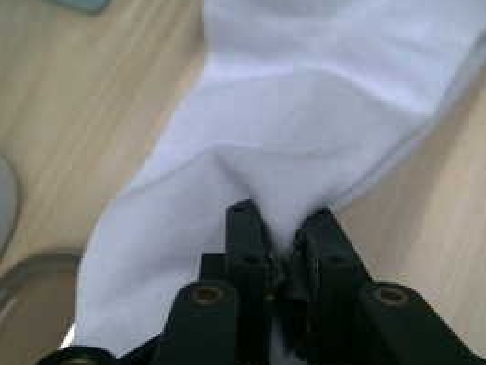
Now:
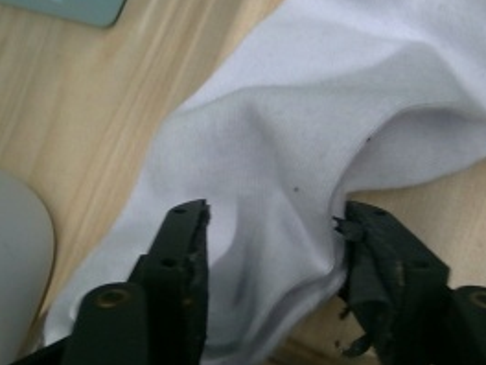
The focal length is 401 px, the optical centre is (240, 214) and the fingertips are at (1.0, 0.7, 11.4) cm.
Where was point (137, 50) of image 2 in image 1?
[120, 37]
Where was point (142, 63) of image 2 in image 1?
[124, 49]
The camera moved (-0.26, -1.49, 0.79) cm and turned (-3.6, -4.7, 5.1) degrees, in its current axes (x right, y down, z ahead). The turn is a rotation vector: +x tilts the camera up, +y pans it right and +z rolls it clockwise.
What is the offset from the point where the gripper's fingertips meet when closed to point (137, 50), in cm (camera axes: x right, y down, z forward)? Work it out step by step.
Match in image 1: (120, 37)
Lens distortion: small
With the camera's turn undone = (120, 37) rotated by (3.6, 4.7, -5.1) degrees = (136, 21)
Shift in y = 21 - 50 = -29 px
Pixels from centre = 21 - 214 = -193 px
Depth = (focal length × move down - pixels from centre × move ahead) / shift = (401 × (-1.49) - (-193) × 0.79) / (-29) = (-597.49 - (-152.47)) / (-29) = -445.02 / (-29) = 15.3 cm
Right of the camera = (x - centre x) × depth / focal length = (137 - 240) × 15.3 / 401 = -3.9 cm
Down from the camera = (y - centre y) × depth / focal length = (50 - 214) × 15.3 / 401 = -6.3 cm
From the fingertips = (right, down, depth) - fingertips = (-3.9, -6.3, 15.3) - (1.0, 0.7, 11.4) = (-4.9, -7.0, 3.9) cm
Between the fingers? no
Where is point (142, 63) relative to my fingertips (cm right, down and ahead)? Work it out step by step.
Match in image 1: (124, 49)
Lens distortion: small
With the camera's turn undone = (124, 49) rotated by (3.6, 4.7, -5.1) degrees = (141, 32)
Shift in y = 32 - 63 = -31 px
Pixels from centre = 32 - 214 = -182 px
Depth = (focal length × move down - pixels from centre × move ahead) / shift = (401 × (-1.49) - (-182) × 0.79) / (-31) = (-597.49 - (-143.78)) / (-31) = -453.71 / (-31) = 14.6 cm
Right of the camera = (x - centre x) × depth / focal length = (142 - 240) × 14.6 / 401 = -3.6 cm
Down from the camera = (y - centre y) × depth / focal length = (63 - 214) × 14.6 / 401 = -5.5 cm
From the fingertips = (right, down, depth) - fingertips = (-3.6, -5.5, 14.6) - (1.0, 0.7, 11.4) = (-4.6, -6.2, 3.2) cm
Between the fingers? no
